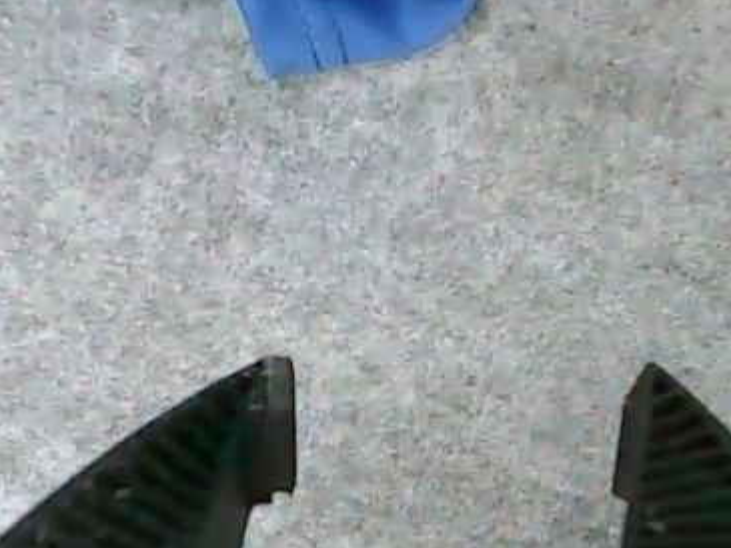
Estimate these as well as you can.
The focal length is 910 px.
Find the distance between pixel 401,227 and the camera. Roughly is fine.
Approx. 21 cm

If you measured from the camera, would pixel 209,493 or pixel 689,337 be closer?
Pixel 209,493

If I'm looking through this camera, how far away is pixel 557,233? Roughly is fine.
Approx. 21 cm

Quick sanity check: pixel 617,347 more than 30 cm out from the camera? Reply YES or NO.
NO

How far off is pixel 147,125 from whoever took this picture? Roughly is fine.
Approx. 19 cm

